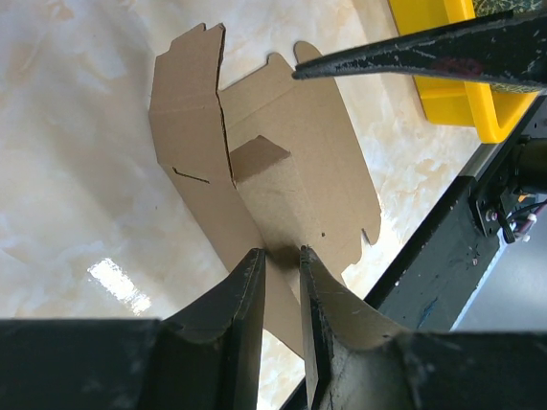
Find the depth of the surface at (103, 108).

Close to 17.5 centimetres.

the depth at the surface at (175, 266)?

It's about 20.8 centimetres away.

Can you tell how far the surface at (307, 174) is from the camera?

About 25.4 centimetres from the camera.

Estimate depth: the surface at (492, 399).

About 2.9 centimetres.

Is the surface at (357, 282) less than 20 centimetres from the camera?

no

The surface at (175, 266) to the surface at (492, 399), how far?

Approximately 19.4 centimetres.

